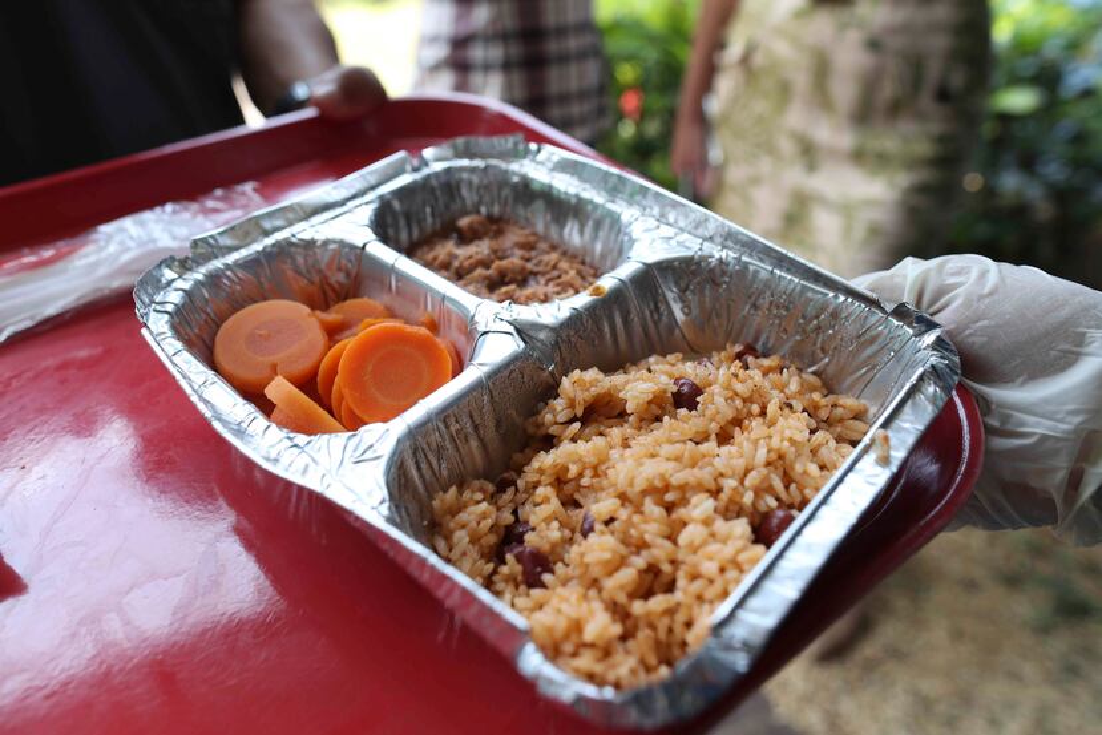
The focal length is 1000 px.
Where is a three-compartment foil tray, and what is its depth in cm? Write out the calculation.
Position in the image: (527, 363)
Edges: (148, 277), (912, 443)
Size in pixels = √((912 − 148)² + (443 − 277)²) = 782 px
Real size ≈ 21.6 cm
Distance from the camera = focal length × real size / size in pixels = 1000 × 21.6 / 782 = 27.6 cm
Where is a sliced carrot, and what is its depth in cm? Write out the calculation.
Position in the image: (269, 344)
Edges: (214, 359), (325, 331)
Size in pixels = √((325 − 214)² + (359 − 331)²) = 114 px
Real size ≈ 3.2 cm
Distance from the camera = focal length × real size / size in pixels = 1000 × 3.2 / 114 = 28.1 cm
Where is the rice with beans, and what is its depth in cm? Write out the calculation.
Position in the image: (645, 501)
Edges: (501, 597), (824, 390)
Size in pixels = √((824 − 501)² + (597 − 390)²) = 384 px
Real size ≈ 8.9 cm
Distance from the camera = focal length × real size / size in pixels = 1000 × 8.9 / 384 = 23.2 cm
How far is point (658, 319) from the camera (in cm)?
29.4
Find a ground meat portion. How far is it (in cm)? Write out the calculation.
Position in the image: (504, 261)
Edges: (415, 245), (596, 279)
Size in pixels = √((596 − 415)² + (279 − 245)²) = 184 px
Real size ≈ 5.8 cm
Distance from the camera = focal length × real size / size in pixels = 1000 × 5.8 / 184 = 31.5 cm
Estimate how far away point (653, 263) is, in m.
0.291
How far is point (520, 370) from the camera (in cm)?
26.4
